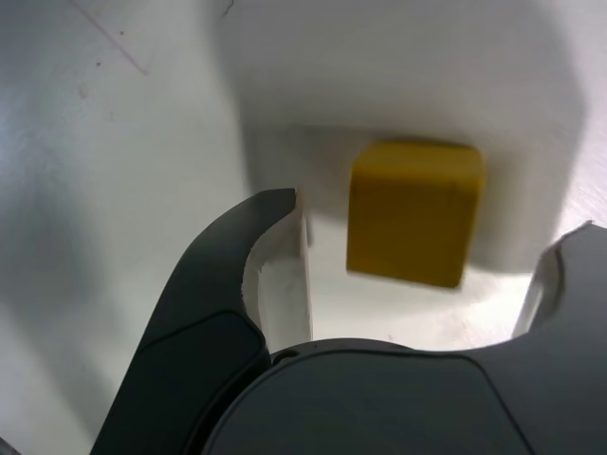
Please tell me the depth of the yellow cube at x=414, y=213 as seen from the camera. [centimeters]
around 11.8 cm
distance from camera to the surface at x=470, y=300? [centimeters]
around 16.6 cm
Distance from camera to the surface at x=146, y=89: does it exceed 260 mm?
no
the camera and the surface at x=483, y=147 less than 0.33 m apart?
yes
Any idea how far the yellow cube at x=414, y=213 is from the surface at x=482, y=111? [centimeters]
around 4.7 cm
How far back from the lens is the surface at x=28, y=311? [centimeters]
around 30.7 cm
